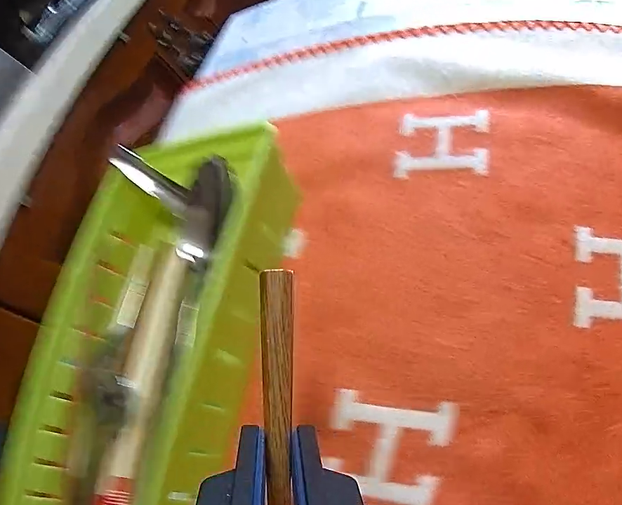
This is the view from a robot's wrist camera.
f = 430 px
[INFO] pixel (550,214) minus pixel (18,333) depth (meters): -0.143
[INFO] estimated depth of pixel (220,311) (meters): 0.168
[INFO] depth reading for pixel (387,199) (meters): 0.205
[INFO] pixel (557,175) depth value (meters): 0.172
